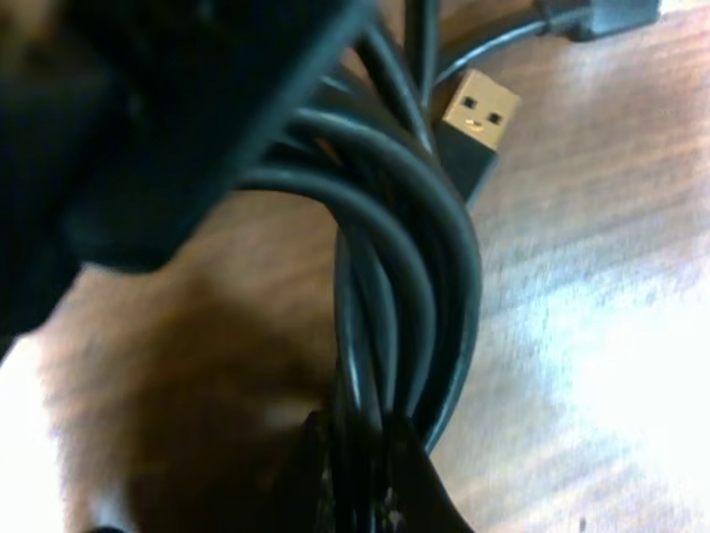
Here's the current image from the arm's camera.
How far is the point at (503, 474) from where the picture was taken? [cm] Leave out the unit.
13.2
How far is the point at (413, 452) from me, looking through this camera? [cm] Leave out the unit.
7.5
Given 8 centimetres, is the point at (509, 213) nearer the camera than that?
No.
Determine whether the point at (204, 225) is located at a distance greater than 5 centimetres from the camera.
Yes.
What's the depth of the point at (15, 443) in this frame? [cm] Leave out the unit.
8.7
